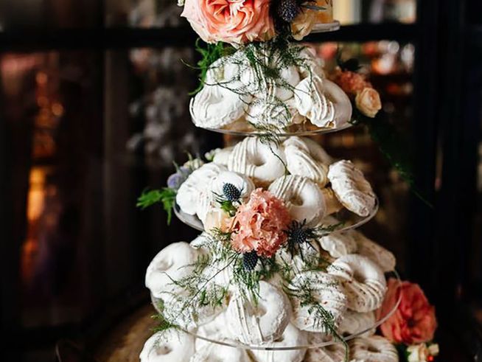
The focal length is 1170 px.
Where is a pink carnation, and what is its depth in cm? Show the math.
Pixel: (260, 224)
Edges: (248, 252), (272, 194)
Apparent span = sqrt((272 - 248)**2 + (252 - 194)**2) = 63 px
Physical span ~ 7.4 cm
Distance = focal length * physical span / apparent span = 1170 * 7.4 / 63 = 137.4 cm
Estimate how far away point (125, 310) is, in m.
1.825
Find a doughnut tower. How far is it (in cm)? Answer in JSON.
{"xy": [273, 269], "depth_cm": 147.6}
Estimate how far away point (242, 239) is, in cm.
137.4
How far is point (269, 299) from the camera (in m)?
1.439
